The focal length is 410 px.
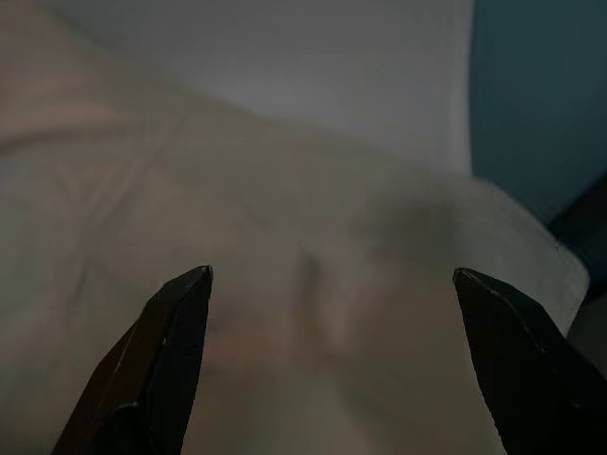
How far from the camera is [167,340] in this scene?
0.079m

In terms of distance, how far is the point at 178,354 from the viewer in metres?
0.084

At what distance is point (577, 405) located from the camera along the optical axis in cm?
6.5

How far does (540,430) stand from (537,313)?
0.022m

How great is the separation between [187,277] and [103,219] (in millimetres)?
173

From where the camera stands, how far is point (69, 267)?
9.13 inches

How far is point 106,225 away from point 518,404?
23.3 centimetres

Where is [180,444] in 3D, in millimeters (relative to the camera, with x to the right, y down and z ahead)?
(-25, 44, 82)

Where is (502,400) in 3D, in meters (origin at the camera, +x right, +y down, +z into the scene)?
(0.043, 0.037, 0.087)

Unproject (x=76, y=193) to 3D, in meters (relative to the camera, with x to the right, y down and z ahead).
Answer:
(-0.140, -0.021, 0.249)

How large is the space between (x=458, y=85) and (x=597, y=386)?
0.347 meters

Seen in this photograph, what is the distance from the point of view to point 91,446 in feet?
0.198

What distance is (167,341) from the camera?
0.259 ft

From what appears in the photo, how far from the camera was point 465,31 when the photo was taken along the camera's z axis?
367 mm

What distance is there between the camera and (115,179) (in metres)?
0.257

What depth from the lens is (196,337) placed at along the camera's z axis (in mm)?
97
